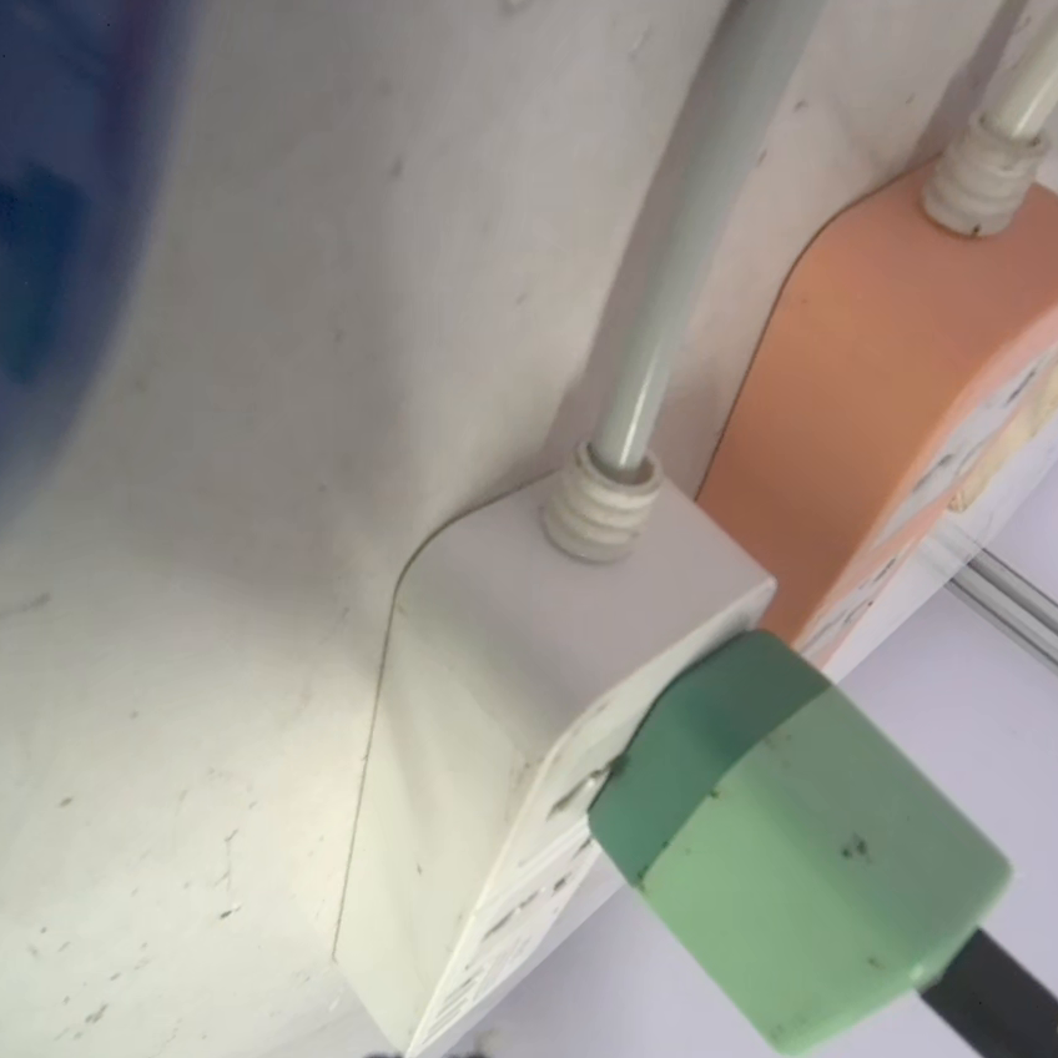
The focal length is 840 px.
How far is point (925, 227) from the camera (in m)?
0.126
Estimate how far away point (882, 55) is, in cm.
10.7
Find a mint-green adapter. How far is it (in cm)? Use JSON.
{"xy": [806, 862], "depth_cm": 11.3}
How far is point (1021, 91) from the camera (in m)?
0.115
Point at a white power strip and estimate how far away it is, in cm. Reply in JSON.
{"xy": [540, 649], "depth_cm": 11.0}
